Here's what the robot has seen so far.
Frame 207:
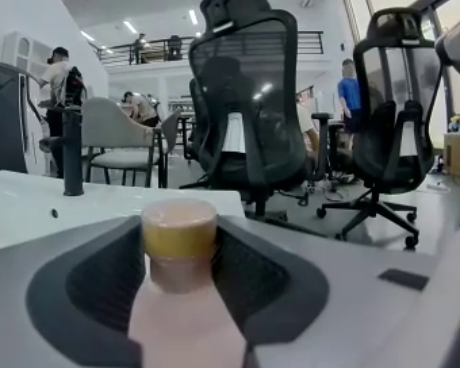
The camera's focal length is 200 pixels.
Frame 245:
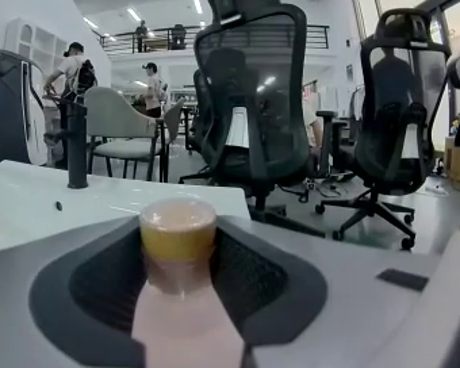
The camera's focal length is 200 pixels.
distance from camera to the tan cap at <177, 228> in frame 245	9 cm
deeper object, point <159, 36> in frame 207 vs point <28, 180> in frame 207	Point <159, 36> in frame 207
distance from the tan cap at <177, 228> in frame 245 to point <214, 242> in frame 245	2 cm
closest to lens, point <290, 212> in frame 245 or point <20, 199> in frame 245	Point <20, 199> in frame 245
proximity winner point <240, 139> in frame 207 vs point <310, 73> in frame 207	Point <240, 139> in frame 207
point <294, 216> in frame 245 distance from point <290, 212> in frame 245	4 cm
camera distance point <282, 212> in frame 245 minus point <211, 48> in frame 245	66 cm
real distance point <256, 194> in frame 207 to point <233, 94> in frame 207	41 cm
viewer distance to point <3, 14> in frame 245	79 cm
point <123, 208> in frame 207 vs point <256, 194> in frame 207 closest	Point <123, 208> in frame 207
